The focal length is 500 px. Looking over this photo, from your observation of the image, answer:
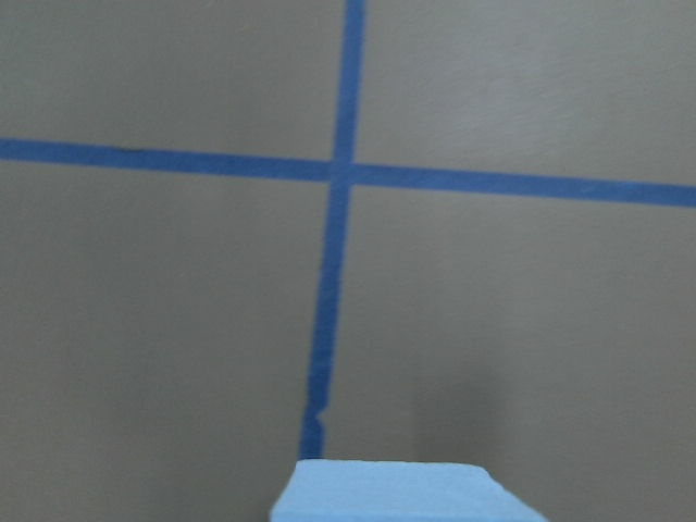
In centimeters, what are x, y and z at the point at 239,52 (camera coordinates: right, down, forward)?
(-5.5, -10.5, 25.4)

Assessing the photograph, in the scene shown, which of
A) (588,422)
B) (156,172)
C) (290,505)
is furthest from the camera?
(156,172)

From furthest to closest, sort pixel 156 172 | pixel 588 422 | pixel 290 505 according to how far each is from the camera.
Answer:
1. pixel 156 172
2. pixel 588 422
3. pixel 290 505

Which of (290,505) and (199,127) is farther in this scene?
(199,127)

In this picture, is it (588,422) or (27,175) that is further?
(27,175)

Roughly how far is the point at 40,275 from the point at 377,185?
0.166m

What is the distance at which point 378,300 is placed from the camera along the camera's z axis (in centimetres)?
23.6

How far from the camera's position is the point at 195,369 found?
0.750 feet

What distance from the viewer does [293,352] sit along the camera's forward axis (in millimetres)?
233

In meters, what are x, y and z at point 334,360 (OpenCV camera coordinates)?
(-0.006, 0.046, 0.230)

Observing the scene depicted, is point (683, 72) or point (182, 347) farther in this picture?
point (683, 72)

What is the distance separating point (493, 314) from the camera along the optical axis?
9.14 inches

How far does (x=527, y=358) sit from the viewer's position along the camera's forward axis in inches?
8.95

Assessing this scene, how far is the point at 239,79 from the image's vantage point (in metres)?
0.251

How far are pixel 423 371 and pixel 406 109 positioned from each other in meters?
0.127

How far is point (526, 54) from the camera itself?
0.252 metres

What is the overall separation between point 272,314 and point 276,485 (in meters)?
0.075

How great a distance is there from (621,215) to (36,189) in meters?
0.282

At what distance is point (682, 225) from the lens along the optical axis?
9.37 inches

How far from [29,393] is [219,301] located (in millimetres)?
95

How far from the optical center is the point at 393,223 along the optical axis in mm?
242

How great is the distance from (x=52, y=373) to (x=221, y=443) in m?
0.084

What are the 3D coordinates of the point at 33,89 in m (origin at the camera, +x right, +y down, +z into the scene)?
(-0.158, -0.085, 0.251)
